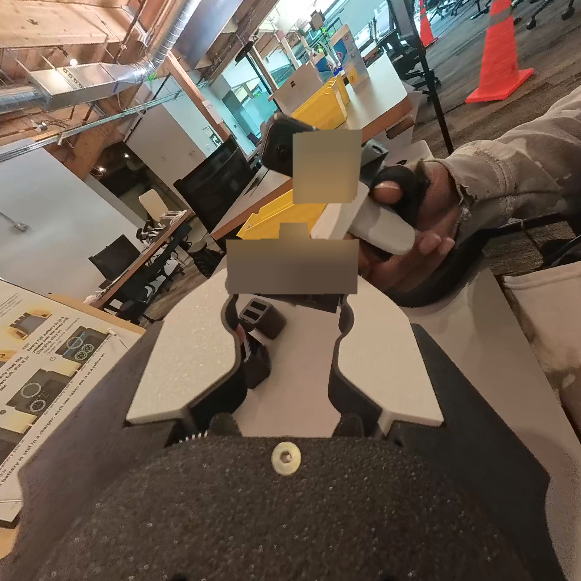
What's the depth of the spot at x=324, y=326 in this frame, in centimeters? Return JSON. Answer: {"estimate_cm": 36.9}
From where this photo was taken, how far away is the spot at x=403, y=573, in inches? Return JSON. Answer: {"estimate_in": 1.4}
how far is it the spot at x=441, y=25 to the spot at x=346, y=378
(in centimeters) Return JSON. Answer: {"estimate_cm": 670.6}
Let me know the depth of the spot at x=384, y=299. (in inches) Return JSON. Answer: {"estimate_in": 4.1}
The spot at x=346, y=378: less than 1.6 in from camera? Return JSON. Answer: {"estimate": false}
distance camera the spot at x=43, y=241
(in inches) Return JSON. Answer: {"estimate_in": 148.5}
